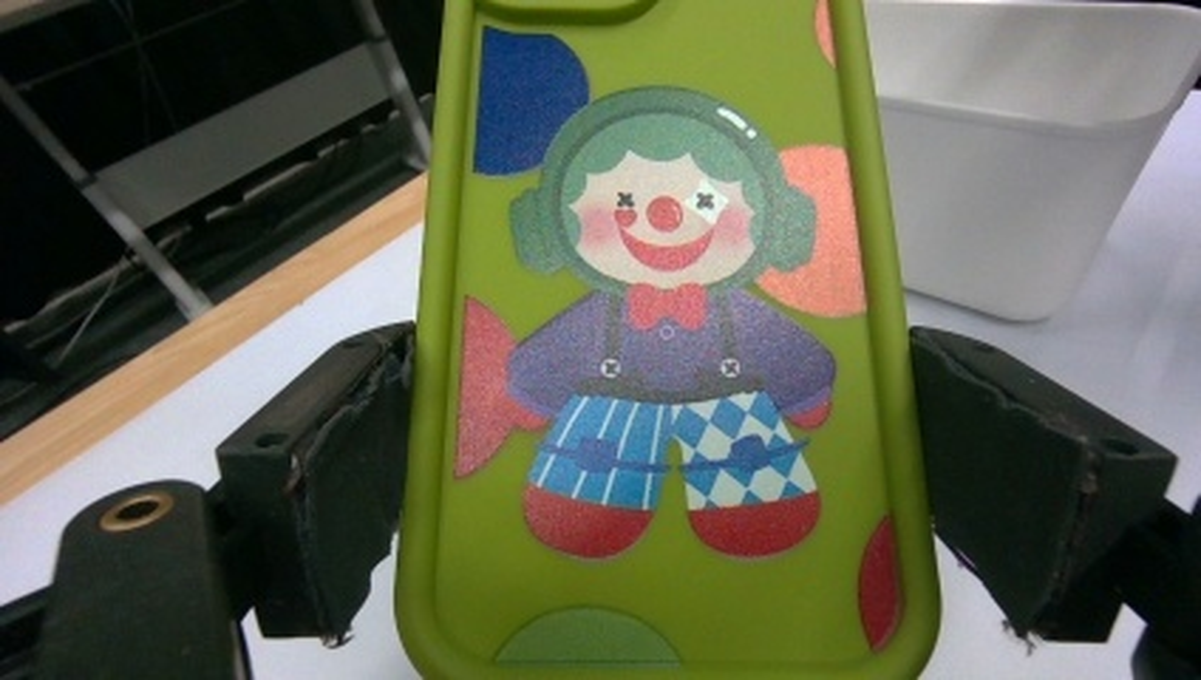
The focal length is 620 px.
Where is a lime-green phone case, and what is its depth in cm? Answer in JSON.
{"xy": [669, 519], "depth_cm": 8.1}
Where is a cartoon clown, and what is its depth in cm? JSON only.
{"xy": [669, 369], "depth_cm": 8.6}
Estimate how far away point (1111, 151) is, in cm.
19.2
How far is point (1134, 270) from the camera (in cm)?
26.7
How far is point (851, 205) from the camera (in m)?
0.09
